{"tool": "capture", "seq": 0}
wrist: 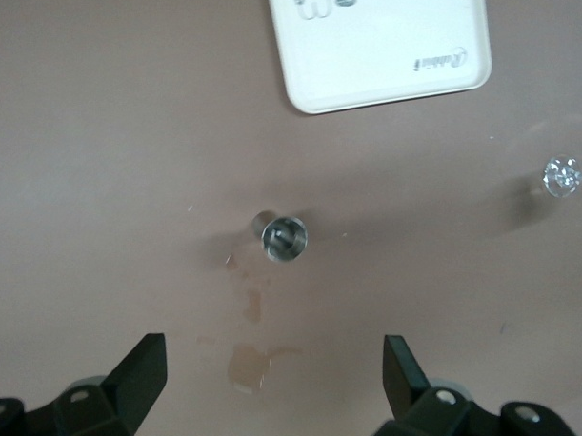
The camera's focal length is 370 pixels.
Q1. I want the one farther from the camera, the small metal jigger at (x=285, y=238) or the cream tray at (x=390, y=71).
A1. the cream tray

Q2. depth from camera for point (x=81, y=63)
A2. 43.0 cm

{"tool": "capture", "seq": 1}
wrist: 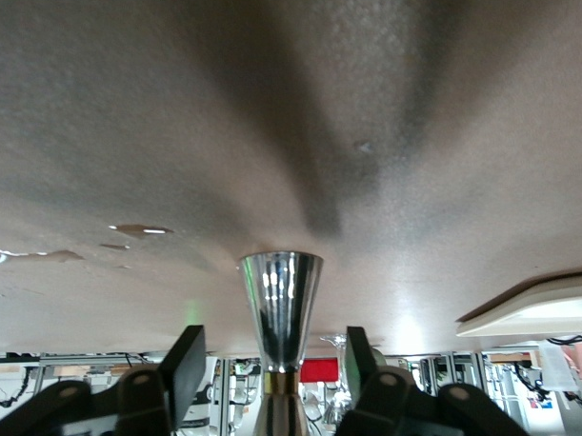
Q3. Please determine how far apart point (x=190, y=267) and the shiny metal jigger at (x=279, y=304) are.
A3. 5.1 cm

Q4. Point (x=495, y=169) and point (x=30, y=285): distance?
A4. 23.8 cm

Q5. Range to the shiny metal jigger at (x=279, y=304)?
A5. 15.9 cm

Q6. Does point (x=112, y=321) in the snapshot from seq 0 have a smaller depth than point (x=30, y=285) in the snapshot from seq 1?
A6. nope

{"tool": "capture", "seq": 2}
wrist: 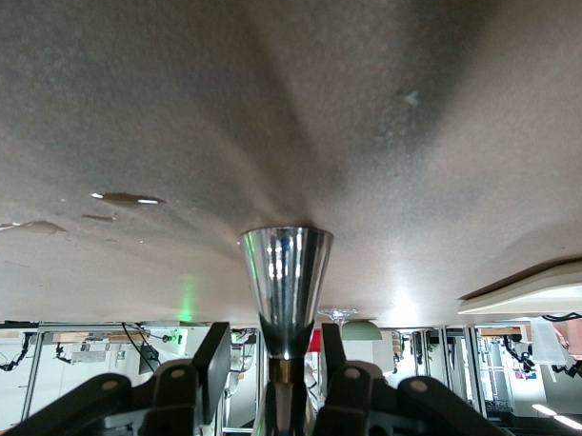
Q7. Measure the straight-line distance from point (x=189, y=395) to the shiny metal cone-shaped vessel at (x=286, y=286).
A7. 5.0 cm

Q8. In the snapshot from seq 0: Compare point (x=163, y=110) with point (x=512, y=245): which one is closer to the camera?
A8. point (x=163, y=110)

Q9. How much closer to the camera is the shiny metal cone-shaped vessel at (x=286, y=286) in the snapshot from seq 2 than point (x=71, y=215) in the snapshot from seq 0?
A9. 30.5 cm

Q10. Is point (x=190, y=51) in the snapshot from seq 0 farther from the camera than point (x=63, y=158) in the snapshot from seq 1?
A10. yep

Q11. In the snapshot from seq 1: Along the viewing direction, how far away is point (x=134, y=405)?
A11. 9.7 cm

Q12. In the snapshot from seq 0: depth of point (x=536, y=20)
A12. 55.4 cm

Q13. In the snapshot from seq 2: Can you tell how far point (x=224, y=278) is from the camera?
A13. 26.2 cm

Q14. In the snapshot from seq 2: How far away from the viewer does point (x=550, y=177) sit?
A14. 9.8 cm

